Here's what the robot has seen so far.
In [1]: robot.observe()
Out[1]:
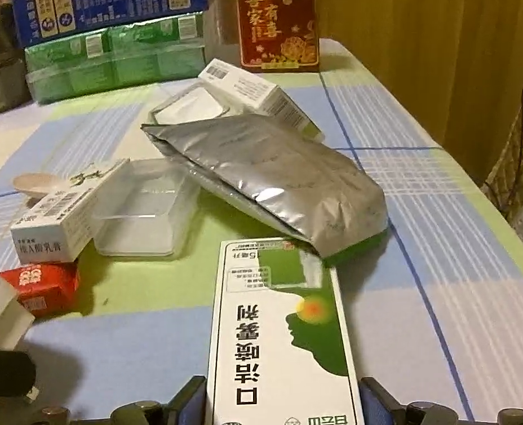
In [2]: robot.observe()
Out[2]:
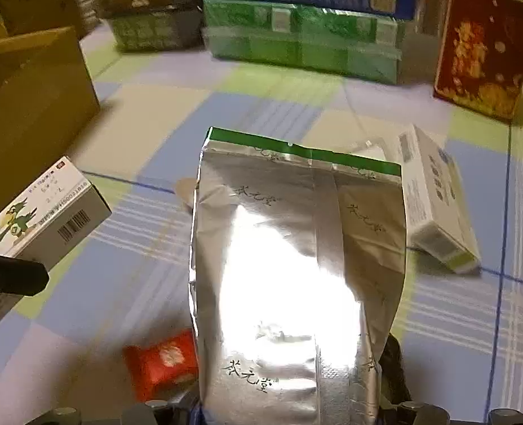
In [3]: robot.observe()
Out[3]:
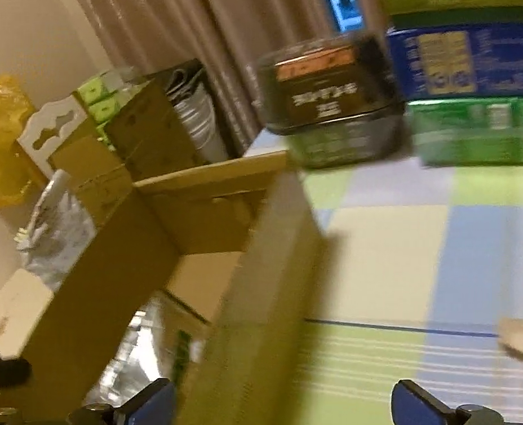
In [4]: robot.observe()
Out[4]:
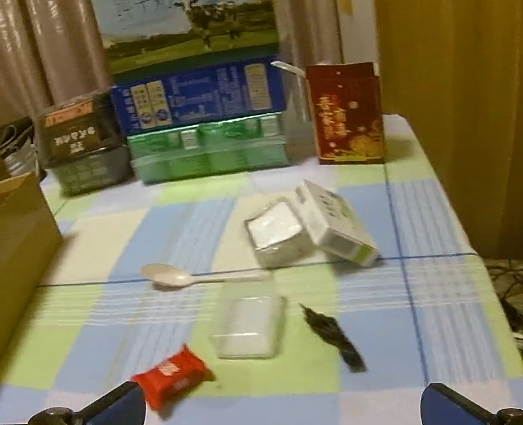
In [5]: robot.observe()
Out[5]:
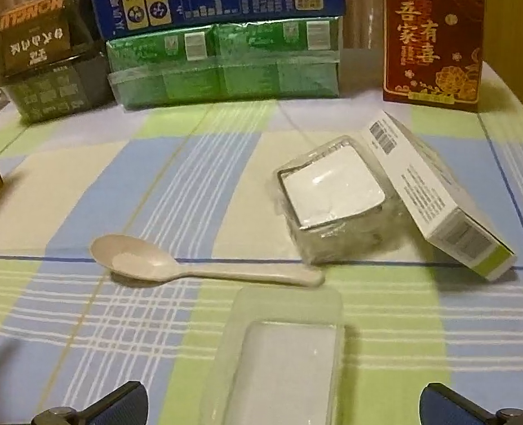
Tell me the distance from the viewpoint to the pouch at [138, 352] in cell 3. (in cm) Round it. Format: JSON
{"answer_cm": 38}
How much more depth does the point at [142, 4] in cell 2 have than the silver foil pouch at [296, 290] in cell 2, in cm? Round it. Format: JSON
{"answer_cm": 44}
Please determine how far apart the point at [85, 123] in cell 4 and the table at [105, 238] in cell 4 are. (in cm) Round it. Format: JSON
{"answer_cm": 23}
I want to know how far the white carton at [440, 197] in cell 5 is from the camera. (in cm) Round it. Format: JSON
{"answer_cm": 21}
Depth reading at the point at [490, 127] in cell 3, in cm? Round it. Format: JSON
{"answer_cm": 45}
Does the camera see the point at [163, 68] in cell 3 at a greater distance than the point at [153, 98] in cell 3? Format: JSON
{"answer": true}
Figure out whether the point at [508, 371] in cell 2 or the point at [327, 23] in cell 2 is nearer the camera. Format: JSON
{"answer": "point at [508, 371] in cell 2"}
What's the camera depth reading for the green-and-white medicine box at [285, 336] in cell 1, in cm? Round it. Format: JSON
{"answer_cm": 15}
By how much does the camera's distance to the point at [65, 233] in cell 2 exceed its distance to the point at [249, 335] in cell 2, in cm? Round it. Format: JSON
{"answer_cm": 10}
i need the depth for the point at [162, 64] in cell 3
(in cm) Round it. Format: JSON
{"answer_cm": 183}
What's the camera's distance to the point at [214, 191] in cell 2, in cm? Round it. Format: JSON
{"answer_cm": 14}
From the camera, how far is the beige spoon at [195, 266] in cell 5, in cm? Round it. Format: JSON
{"answer_cm": 27}
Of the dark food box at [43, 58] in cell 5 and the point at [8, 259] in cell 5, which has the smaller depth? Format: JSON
{"answer": "point at [8, 259] in cell 5"}
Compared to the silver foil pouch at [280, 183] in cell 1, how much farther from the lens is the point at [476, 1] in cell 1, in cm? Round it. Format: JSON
{"answer_cm": 47}
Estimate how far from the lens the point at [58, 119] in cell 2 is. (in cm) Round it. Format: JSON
{"answer_cm": 46}
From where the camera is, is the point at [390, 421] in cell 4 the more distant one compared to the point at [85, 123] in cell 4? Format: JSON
{"answer": false}
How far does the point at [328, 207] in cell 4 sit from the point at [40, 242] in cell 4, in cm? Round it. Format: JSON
{"answer_cm": 42}
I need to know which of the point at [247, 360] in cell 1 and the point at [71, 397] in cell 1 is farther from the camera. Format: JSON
{"answer": "point at [71, 397] in cell 1"}
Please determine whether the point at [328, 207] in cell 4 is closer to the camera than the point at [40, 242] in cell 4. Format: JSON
{"answer": true}
